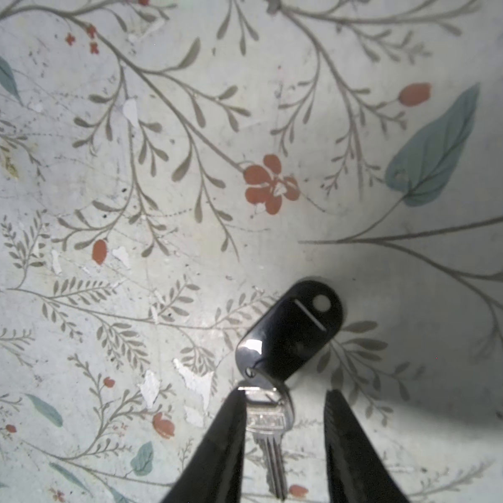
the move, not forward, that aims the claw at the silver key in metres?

left: 0.005; down: 0.018

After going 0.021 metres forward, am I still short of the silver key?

No

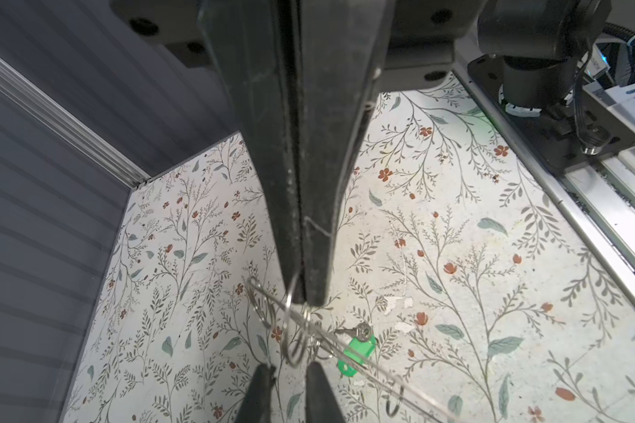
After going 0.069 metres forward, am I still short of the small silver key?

Yes

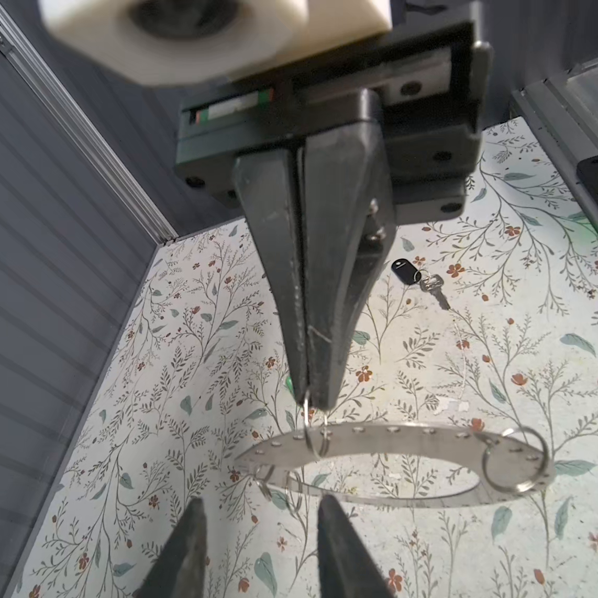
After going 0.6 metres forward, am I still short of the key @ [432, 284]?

No

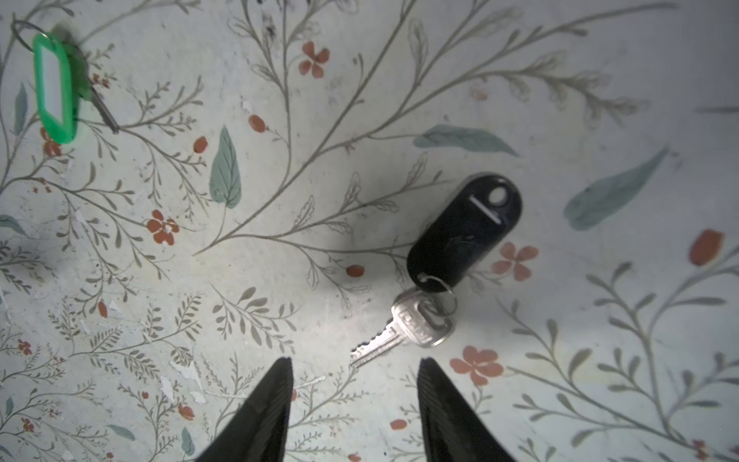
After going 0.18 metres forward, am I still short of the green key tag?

No

